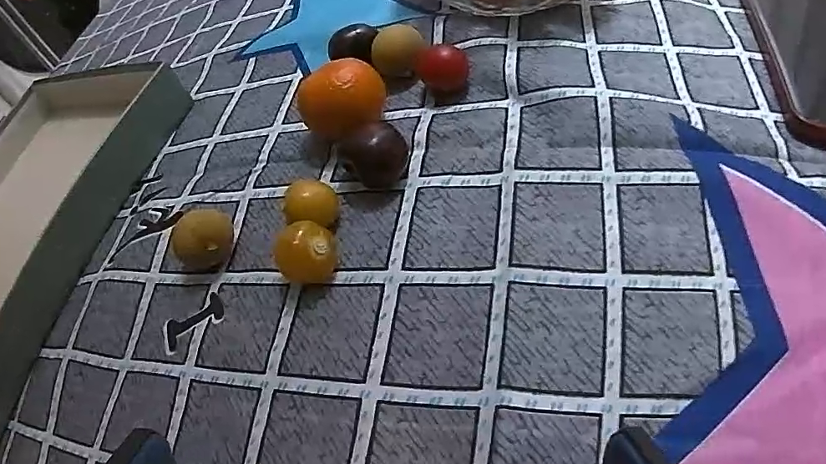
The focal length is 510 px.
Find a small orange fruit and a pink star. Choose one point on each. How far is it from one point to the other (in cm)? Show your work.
Small orange fruit: pixel (340, 95), depth ~ 20.4 cm
Pink star: pixel (795, 441), depth ~ 11.5 cm
Difference across the image ~ 19.3 cm
Depth difference = 20.4 - 11.5 = 8.9 cm
Straight-line distance = sqrt(difference across the image**2 + depth difference**2) = sqrt(19.3**2 + 8.9**2) = 21.3 cm
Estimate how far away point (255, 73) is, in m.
0.281
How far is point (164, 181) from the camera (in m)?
0.255
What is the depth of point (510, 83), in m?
0.210
